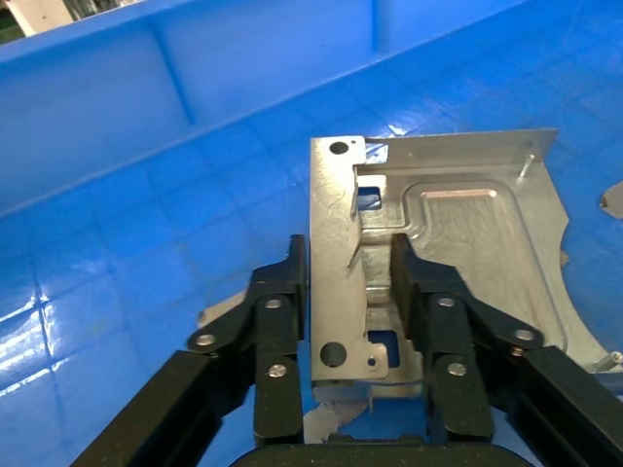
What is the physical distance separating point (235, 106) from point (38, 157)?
0.364 feet

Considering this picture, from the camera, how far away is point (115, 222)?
0.231 m

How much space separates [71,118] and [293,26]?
131mm

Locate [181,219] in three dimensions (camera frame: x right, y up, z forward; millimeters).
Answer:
(-70, 8, 229)

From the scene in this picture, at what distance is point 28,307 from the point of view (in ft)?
0.664

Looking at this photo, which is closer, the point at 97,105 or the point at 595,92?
the point at 97,105

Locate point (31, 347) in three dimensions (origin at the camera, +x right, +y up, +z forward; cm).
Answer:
(-12.5, -5.1, 19.0)

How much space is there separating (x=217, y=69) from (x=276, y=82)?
4.2cm

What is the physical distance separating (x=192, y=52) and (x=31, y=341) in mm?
162

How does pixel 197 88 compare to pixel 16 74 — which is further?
pixel 197 88

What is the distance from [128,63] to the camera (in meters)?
0.211

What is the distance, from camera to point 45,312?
0.200 meters

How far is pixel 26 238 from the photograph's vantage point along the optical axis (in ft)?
0.746

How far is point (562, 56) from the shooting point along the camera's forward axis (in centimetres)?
29.3

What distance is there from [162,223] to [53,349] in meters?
0.078

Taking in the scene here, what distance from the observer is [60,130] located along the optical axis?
218 millimetres

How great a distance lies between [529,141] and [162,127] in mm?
196

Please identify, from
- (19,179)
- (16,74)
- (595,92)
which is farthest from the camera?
(595,92)

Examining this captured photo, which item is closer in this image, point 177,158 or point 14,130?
point 14,130

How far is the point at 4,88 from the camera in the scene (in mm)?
191

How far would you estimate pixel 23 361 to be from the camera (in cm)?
18.6

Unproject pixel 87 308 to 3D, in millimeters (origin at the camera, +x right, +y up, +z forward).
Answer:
(-105, -36, 200)

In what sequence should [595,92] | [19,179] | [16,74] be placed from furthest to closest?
[595,92] → [19,179] → [16,74]
